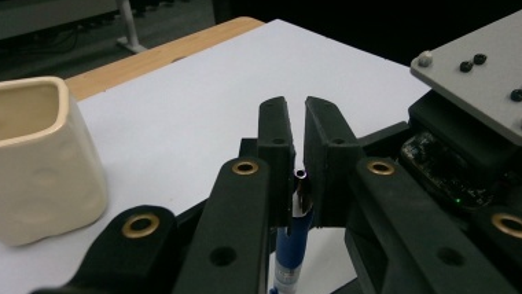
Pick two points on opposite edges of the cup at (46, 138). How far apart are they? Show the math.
Real span ~ 13.0 cm
Opposite edges: (46, 77), (46, 236)
Span in the image = 236 - 77 = 159 px
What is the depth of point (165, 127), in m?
0.37
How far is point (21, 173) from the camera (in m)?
0.20
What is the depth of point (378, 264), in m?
0.07
